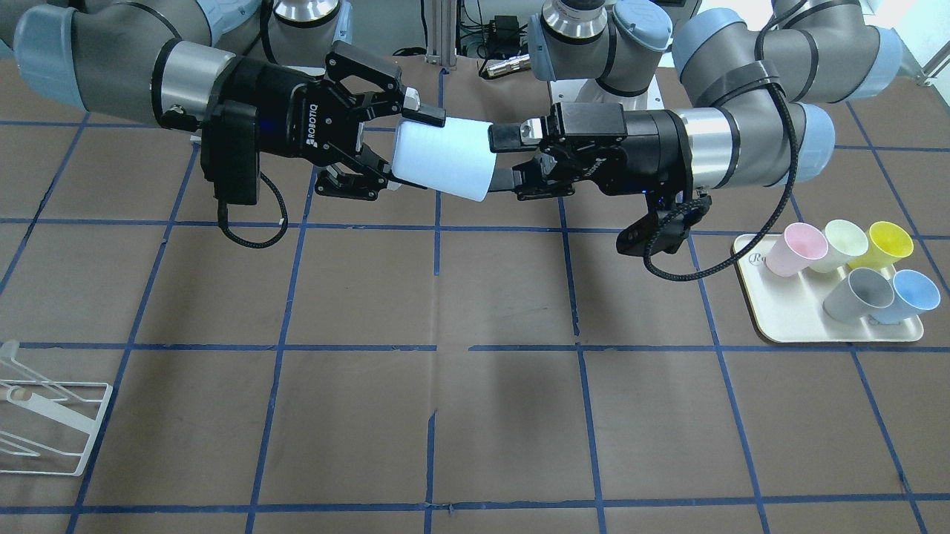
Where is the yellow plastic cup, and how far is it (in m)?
(888, 243), 0.937 m
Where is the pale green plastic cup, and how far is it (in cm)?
(844, 241), 93.0 cm
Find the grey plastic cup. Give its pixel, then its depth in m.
(862, 289), 0.886 m
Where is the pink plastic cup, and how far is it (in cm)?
(800, 243), 92.9 cm
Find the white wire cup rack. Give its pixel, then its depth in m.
(79, 406), 0.773 m
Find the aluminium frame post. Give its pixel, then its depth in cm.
(441, 15), 109.4 cm
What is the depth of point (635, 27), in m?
0.911
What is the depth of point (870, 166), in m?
1.095
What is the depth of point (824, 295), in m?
0.907
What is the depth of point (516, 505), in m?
0.739
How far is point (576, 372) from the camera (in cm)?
83.7
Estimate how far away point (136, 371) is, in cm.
80.6
